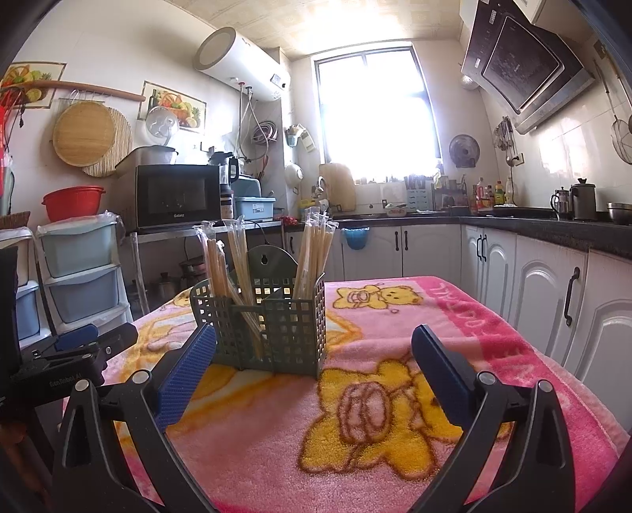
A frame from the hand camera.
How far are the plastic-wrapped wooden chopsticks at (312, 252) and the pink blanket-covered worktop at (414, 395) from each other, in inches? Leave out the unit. 8.6
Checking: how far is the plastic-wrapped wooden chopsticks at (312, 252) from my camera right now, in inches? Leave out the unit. 12.6
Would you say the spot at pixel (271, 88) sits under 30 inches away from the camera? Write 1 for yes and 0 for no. 0
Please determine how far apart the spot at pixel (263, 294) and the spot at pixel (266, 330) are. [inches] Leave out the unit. 3.1
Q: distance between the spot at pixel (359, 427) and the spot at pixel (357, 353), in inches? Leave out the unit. 5.3
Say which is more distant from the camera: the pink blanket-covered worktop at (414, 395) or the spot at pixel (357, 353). spot at pixel (357, 353)
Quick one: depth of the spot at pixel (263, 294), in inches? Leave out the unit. 13.8
